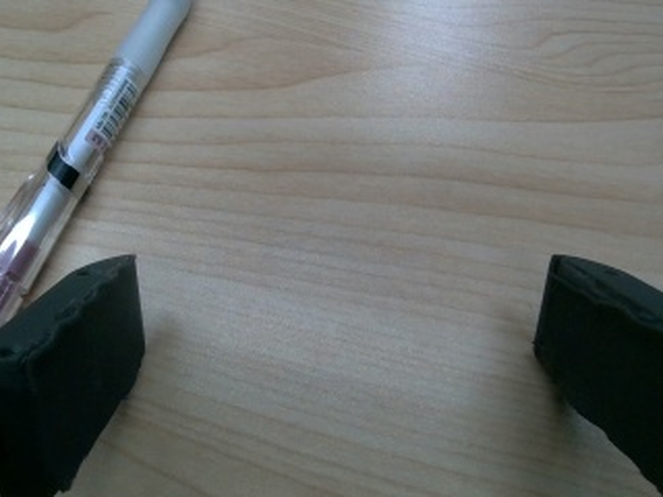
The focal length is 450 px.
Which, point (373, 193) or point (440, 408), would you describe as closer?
point (440, 408)

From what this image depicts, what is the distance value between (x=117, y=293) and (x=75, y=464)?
0.03 meters

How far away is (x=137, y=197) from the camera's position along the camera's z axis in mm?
115

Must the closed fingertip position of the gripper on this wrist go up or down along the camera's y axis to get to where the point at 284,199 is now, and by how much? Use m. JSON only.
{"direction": "up", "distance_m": 0.019}

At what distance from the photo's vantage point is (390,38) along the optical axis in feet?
0.48

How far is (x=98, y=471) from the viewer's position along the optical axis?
0.09 m

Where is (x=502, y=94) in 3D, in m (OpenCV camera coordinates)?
(0.051, -0.046, 0.138)

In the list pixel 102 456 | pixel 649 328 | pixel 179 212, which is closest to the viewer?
pixel 649 328

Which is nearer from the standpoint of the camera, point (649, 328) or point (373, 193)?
point (649, 328)

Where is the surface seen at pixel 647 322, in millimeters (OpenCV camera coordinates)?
(45, 10, 66)

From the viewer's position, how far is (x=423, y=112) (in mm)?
133

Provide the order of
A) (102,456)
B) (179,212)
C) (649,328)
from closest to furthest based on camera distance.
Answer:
(649,328), (102,456), (179,212)

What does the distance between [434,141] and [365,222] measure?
33 millimetres

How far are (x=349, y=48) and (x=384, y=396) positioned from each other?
10.7cm

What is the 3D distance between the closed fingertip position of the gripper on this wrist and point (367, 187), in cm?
2.5

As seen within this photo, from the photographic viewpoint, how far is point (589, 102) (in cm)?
13.8

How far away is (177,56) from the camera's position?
0.458 feet

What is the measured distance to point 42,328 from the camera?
0.06m

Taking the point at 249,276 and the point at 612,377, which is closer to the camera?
the point at 612,377

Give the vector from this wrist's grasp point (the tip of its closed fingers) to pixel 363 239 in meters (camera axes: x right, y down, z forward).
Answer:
(0.007, -0.009, 0.000)

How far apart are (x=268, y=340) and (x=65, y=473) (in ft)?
0.15

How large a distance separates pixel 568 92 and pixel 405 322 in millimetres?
91

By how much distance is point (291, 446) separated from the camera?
0.09 meters

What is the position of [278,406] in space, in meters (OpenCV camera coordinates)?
(-0.011, 0.033, 0.094)

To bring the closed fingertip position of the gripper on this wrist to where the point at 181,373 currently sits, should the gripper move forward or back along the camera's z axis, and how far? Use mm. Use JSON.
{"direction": "back", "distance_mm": 17}

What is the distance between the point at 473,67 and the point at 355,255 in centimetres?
7.7

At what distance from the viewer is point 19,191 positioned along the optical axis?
10.4cm
